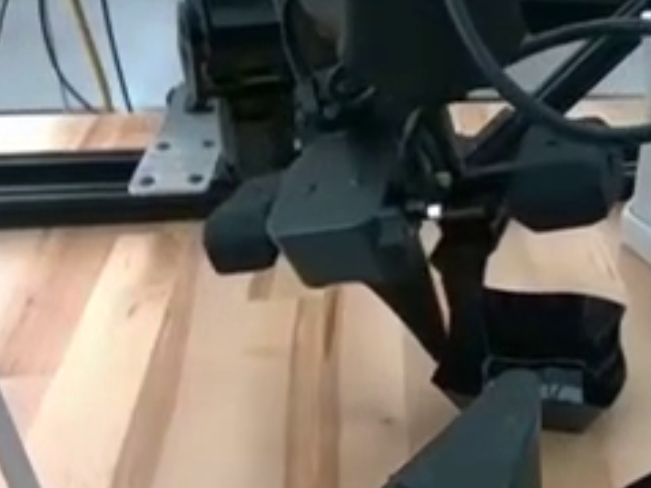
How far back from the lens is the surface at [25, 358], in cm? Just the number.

50.4

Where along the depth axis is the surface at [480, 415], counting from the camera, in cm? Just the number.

9.0

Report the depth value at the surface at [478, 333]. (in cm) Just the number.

40.8

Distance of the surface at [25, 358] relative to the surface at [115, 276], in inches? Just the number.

3.1

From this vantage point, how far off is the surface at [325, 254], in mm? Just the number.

330

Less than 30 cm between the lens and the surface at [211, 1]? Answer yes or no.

No

